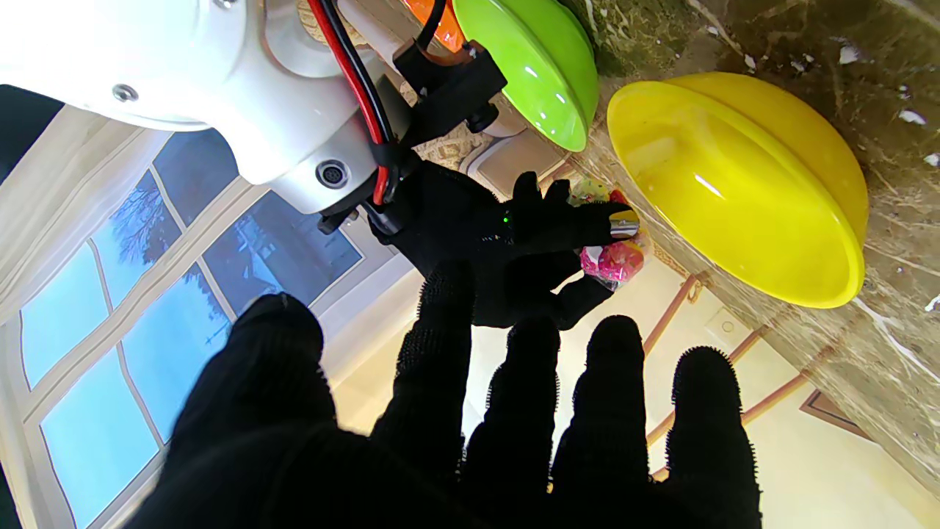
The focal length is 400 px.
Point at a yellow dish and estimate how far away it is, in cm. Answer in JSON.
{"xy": [742, 184], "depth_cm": 23.0}
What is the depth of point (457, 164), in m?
0.643
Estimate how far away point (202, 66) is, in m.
0.131
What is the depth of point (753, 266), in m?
0.238
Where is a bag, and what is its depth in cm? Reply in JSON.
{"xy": [621, 261], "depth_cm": 20.0}
